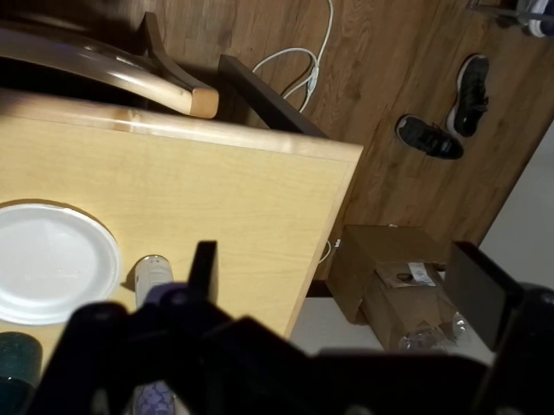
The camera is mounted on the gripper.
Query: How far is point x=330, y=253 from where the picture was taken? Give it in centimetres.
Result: 192.1
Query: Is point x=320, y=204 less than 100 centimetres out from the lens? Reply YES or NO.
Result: YES
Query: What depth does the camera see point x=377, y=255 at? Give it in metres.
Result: 1.747
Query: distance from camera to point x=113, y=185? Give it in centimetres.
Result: 58.1
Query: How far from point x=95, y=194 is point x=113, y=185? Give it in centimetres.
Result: 2.9
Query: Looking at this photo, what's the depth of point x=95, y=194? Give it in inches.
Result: 22.8
